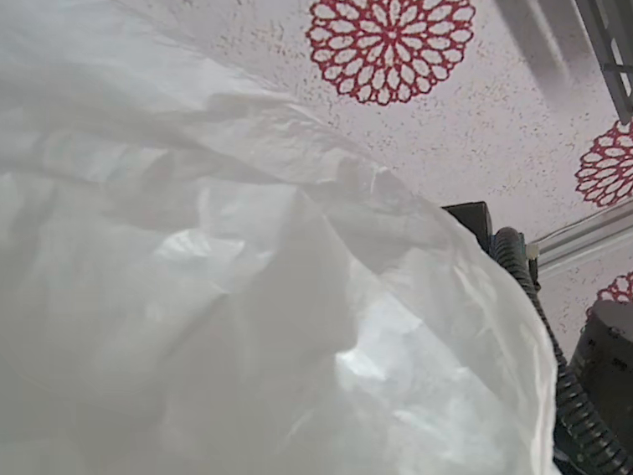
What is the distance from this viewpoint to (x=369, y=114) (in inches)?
26.53

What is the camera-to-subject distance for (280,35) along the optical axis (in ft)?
1.949

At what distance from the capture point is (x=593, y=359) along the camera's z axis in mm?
194

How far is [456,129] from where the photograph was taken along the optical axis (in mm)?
698

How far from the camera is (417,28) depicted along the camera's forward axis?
594 millimetres

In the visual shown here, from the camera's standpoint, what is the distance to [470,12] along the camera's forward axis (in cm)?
58.0

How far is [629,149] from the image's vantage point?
0.730 m

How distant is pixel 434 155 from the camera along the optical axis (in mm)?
730
